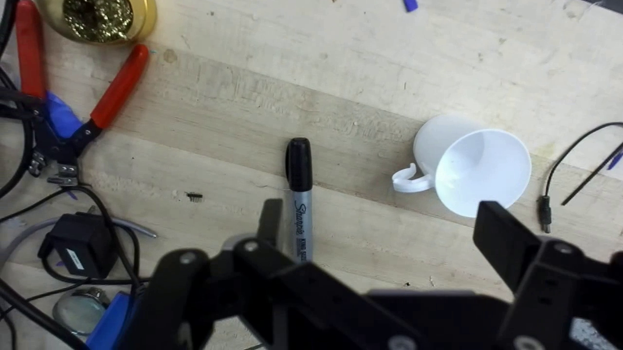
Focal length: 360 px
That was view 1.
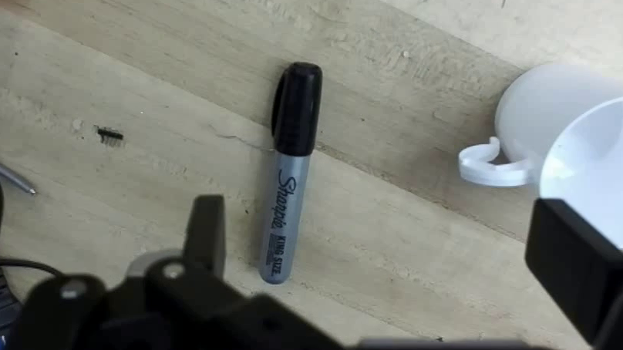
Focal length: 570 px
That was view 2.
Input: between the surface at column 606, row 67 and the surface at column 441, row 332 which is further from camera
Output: surface at column 441, row 332
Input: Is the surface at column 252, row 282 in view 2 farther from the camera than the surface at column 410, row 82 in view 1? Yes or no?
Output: yes
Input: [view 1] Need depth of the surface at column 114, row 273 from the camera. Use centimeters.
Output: 40.4
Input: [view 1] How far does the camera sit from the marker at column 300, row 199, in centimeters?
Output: 34.7
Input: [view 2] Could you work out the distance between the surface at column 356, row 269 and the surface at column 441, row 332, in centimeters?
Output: 7.6
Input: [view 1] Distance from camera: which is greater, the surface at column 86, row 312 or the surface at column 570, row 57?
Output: surface at column 86, row 312
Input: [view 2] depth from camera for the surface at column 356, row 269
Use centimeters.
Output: 37.2
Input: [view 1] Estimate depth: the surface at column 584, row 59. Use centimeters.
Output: 32.2
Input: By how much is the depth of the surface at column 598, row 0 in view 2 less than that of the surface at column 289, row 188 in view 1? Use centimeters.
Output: 6.3
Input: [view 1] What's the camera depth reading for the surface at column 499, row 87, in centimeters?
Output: 33.0
